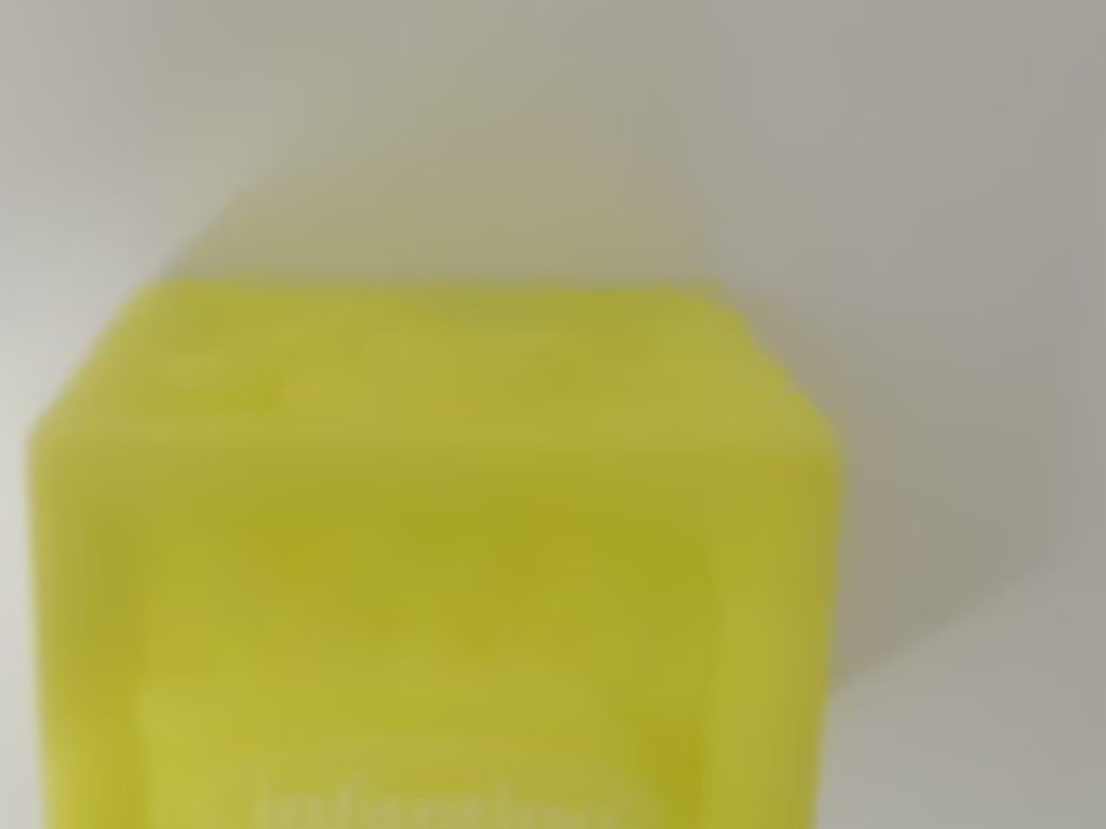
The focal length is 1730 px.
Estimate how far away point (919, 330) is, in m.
0.166
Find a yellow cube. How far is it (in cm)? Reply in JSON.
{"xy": [436, 580], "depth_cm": 11.5}
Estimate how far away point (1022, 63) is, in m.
0.158
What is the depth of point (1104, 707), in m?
0.178
